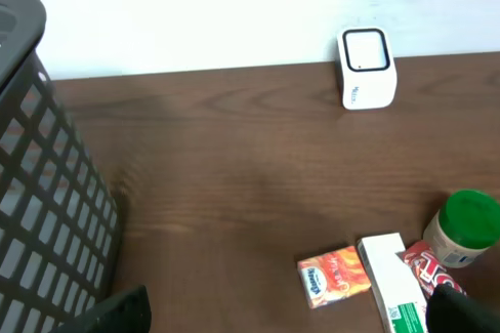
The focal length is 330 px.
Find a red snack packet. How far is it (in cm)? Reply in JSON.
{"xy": [430, 272], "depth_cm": 38.4}
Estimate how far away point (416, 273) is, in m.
0.387
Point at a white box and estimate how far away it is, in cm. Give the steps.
Position in the image: (396, 287)
Edge pixels: (375, 296), (417, 282)
Apparent size = √((417 - 375)² + (296 - 282)²) = 44 px
Real size ≈ 5.3 cm
Depth = focal length × real size / apparent size = 330 × 5.3 / 44 = 39.8 cm
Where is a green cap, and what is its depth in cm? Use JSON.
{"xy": [471, 214], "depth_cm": 36.7}
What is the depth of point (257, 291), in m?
0.403
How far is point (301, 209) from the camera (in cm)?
46.7
